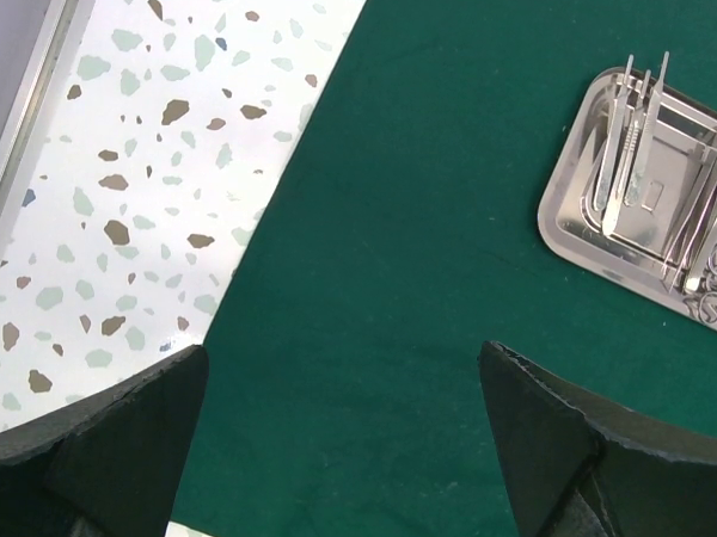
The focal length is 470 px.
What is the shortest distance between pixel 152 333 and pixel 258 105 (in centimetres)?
19.3

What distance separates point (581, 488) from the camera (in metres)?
0.081

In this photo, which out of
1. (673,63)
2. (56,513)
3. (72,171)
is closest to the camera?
(56,513)

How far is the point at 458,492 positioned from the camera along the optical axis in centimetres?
37.8

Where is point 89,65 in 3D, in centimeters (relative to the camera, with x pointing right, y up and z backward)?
(-20.2, 15.3, -35.2)

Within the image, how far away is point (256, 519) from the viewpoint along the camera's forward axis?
1.204 feet

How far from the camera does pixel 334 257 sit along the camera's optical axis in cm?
36.7

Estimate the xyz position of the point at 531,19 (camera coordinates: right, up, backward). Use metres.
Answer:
(0.140, 0.202, -0.373)

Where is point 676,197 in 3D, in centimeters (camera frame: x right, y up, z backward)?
(27.0, 6.0, -38.5)

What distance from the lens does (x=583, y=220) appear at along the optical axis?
1.243 feet

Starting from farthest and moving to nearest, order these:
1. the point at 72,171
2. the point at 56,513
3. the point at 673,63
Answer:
1. the point at 673,63
2. the point at 72,171
3. the point at 56,513

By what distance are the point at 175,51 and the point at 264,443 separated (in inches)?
12.19

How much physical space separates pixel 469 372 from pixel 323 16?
12.02 inches

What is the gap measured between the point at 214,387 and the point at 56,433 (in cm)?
29.6

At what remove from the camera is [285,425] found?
367 millimetres

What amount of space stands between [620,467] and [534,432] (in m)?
0.035

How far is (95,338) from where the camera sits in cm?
35.6

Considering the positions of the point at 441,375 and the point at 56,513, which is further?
the point at 441,375

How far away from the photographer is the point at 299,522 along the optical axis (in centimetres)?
36.9

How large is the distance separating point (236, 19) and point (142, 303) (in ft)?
0.751

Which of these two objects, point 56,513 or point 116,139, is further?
point 116,139

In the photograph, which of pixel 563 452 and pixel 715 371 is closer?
pixel 563 452

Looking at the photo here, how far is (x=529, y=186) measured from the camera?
377 millimetres
